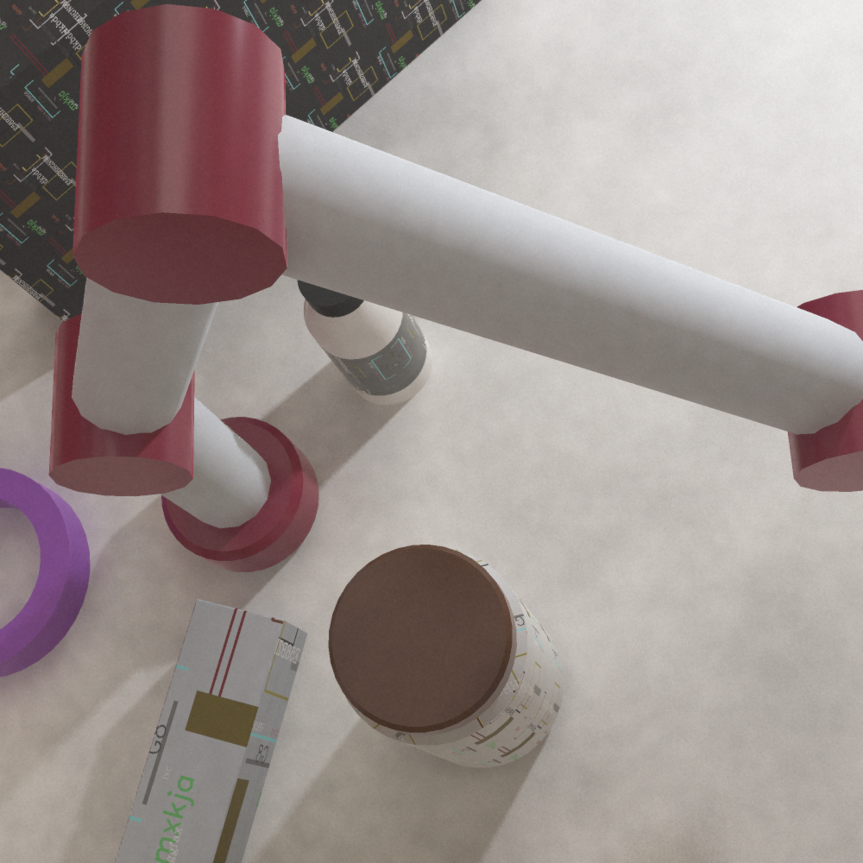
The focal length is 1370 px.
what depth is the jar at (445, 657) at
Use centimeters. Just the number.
51.8
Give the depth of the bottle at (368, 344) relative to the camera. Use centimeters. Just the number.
63.5
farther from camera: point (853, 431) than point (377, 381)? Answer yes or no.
no
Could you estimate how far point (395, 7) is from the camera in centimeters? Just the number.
72.5
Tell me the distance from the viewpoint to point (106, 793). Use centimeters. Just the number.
67.9
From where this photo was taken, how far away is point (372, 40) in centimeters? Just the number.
73.2
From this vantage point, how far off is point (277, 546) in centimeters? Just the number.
67.4
